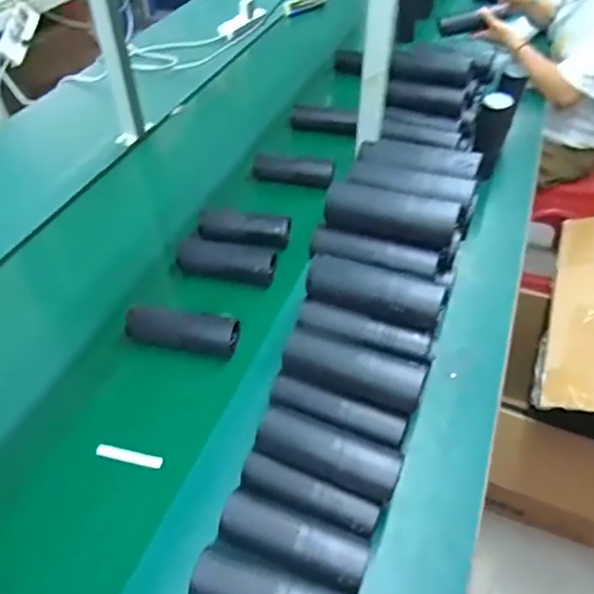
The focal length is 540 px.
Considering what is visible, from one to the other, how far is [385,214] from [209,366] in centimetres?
35.8

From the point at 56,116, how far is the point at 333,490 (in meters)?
1.186

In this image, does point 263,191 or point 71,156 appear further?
point 71,156

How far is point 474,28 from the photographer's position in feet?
4.701

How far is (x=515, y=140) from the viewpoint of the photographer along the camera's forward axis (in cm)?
116.5

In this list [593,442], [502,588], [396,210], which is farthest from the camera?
[502,588]

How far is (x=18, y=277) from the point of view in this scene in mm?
1030

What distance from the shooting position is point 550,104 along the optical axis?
4.596 feet

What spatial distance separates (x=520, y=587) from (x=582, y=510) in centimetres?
41.6

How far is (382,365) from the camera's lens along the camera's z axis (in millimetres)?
608

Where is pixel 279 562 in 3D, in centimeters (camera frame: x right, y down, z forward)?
(-1.9, 28.0, 57.4)

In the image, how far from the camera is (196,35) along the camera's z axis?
5.874 feet

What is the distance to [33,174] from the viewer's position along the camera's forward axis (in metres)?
1.328

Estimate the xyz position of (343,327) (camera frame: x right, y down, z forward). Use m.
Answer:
(0.056, 0.037, 0.653)

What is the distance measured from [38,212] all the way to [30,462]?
80.1 cm

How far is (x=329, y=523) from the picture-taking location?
0.593 meters

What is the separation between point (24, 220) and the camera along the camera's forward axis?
132.1 cm

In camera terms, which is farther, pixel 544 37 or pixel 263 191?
pixel 544 37

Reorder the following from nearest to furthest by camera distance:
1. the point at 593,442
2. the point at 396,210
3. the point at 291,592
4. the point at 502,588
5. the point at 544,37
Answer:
the point at 291,592 < the point at 396,210 < the point at 593,442 < the point at 502,588 < the point at 544,37

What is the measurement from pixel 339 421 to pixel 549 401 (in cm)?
49.7

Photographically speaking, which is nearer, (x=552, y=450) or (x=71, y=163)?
(x=552, y=450)

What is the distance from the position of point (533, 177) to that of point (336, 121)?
1.493 feet

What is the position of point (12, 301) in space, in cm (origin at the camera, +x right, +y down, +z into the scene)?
(-53.0, 0.8, 101.5)
